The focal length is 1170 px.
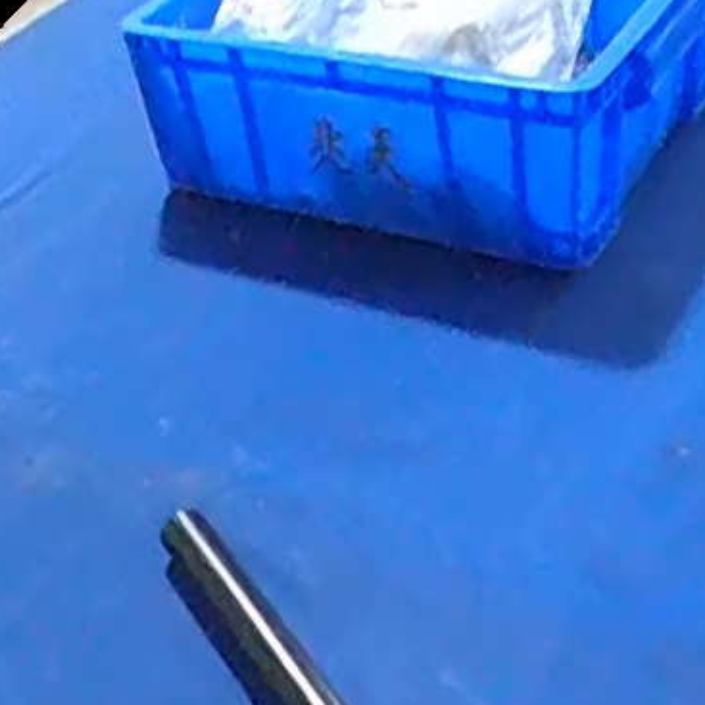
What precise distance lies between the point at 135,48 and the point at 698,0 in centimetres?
35.0

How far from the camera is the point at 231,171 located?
79.1 centimetres

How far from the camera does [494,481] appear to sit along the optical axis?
1.925ft

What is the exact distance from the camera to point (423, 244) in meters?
0.732

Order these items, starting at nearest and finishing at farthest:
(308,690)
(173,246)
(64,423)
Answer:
(308,690) → (64,423) → (173,246)

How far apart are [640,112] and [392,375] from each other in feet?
0.713

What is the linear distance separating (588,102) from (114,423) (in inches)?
12.17

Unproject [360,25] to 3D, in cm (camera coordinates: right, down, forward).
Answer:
(0.5, -21.9, 80.0)

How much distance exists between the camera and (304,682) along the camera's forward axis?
19.03 inches

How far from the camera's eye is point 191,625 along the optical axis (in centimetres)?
53.8

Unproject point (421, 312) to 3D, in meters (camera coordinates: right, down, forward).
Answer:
(0.041, -0.024, 0.701)

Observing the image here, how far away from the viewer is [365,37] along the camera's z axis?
78.7 cm

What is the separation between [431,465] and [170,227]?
30.1cm

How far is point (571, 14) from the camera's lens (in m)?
0.699

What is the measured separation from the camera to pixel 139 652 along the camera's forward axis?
1.739 feet

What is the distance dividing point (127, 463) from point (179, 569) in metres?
0.088

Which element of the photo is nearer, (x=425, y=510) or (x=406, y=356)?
(x=425, y=510)

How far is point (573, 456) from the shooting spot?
0.581 meters

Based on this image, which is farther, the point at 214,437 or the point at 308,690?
the point at 214,437

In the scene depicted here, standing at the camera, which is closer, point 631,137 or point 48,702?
point 48,702

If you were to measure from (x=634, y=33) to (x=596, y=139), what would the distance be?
6.2 centimetres

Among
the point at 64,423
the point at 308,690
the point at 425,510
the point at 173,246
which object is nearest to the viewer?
the point at 308,690

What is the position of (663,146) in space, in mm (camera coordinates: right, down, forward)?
(202, -133, 769)
